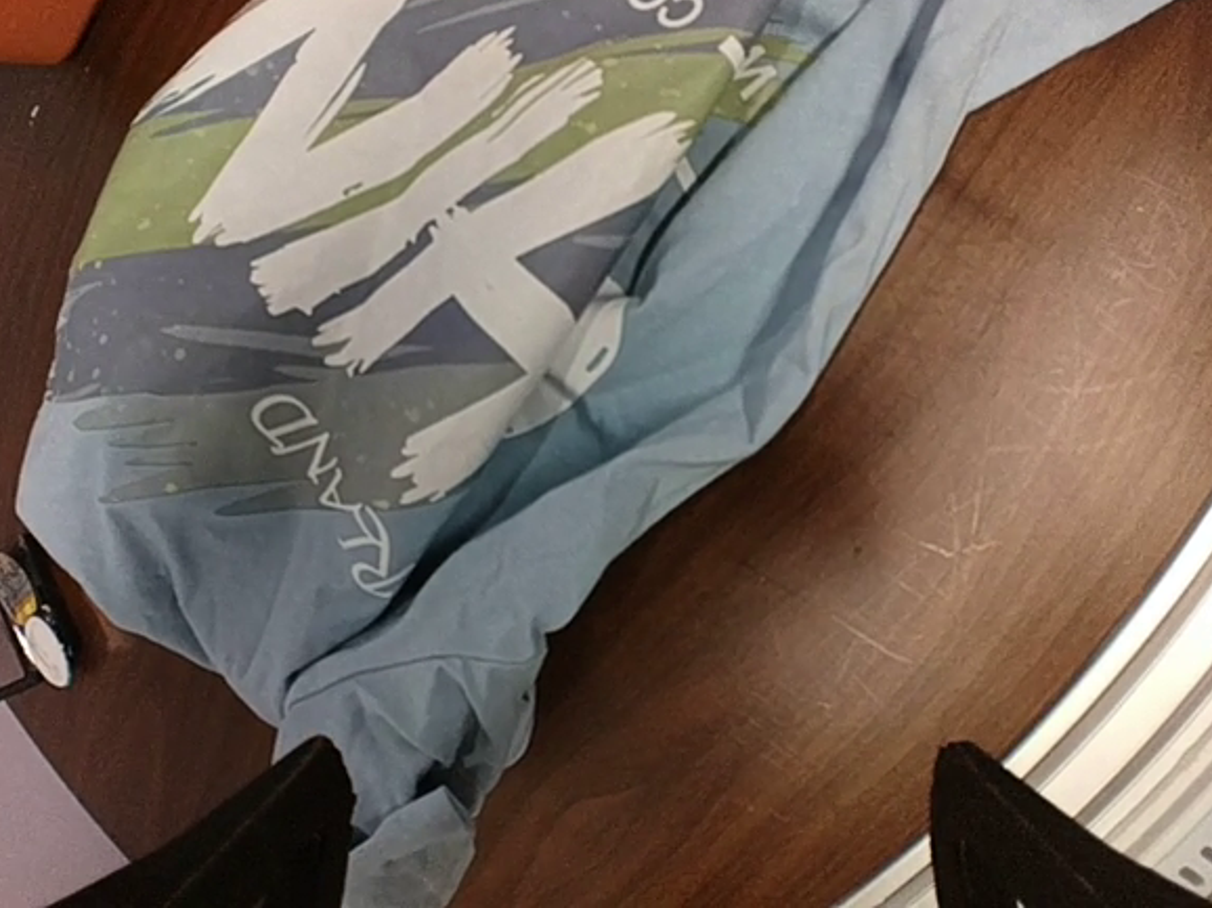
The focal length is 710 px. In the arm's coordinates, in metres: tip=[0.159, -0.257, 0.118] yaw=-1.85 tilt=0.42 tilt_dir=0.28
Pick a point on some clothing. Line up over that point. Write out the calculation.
Clothing: at (518, 210)
Where the gripper would land: (728, 581)
Gap right in the picture ≈ -0.047 m
Gap up in the picture ≈ 0.100 m
Picture right, in the arm's axes = (cos(yaw), sin(yaw)) = (cos(-1.85), sin(-1.85)) = (-0.276, -0.961)
Picture up, in the arm's axes = (-sin(yaw), cos(yaw)) = (0.961, -0.276)
Move = gap right * picture right + gap up * picture up = -0.047 * (-0.276, -0.961) + 0.100 * (0.961, -0.276) = (0.109, 0.018) m
Goal = tip + move = (0.159, -0.257) + (0.109, 0.018) = (0.268, -0.239) m
Distance to move = sqrt(0.109^2 + 0.018^2) = 0.110 m
Lined up already (within 0.02 m)? 0.110 >= 0.02, so no
